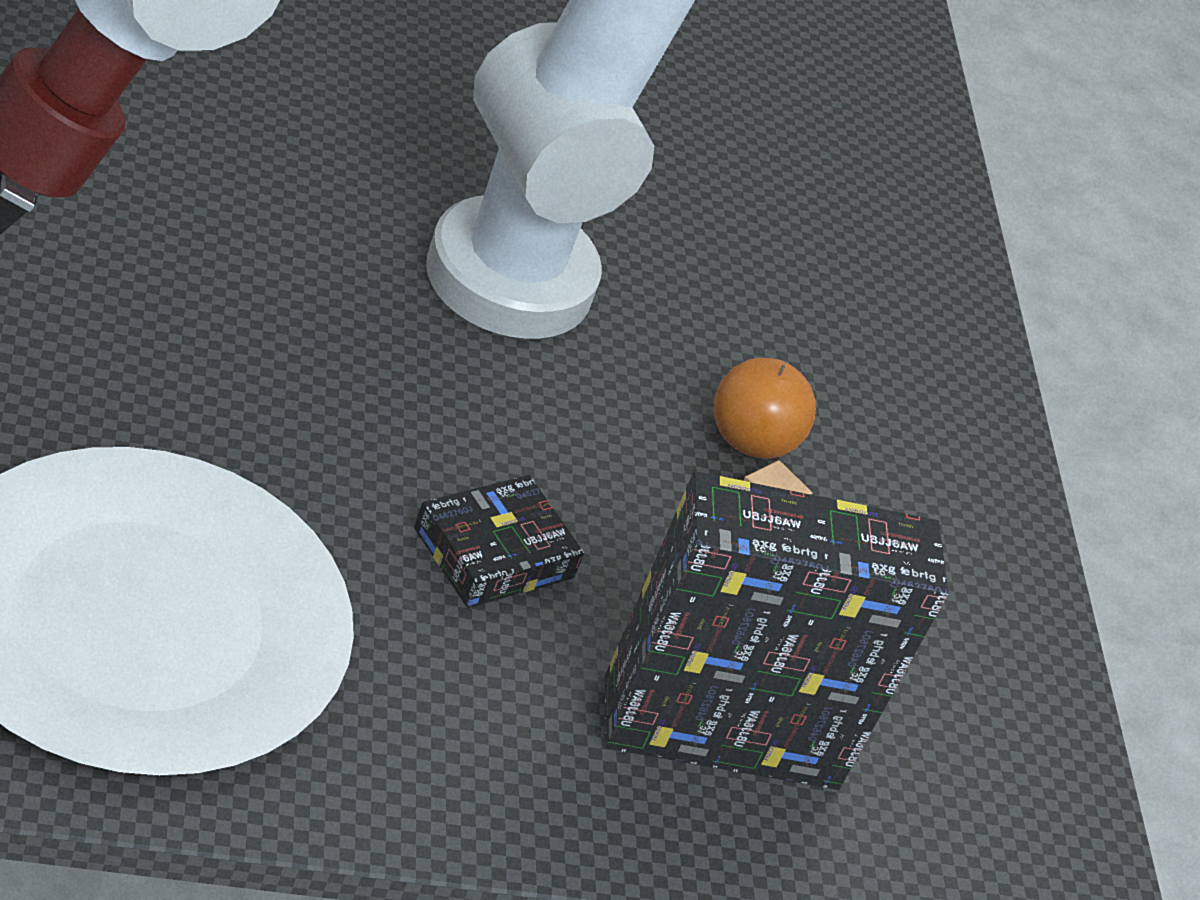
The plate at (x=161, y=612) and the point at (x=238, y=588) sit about 0.06 m from each other.
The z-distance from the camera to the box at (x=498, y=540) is 1.71 m.
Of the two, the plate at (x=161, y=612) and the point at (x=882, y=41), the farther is the point at (x=882, y=41).
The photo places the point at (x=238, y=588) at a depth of 1.66 m.
